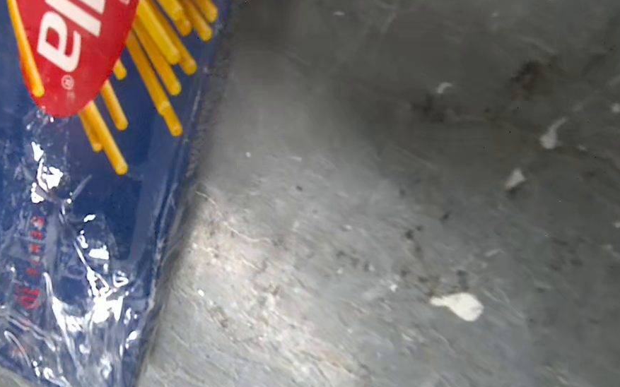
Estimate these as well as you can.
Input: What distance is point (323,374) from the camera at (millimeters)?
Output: 178 millimetres
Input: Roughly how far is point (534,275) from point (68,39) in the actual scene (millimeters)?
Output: 143 millimetres
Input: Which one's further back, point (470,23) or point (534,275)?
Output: point (534,275)
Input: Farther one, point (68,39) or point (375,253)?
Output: point (375,253)
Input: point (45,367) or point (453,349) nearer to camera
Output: point (45,367)
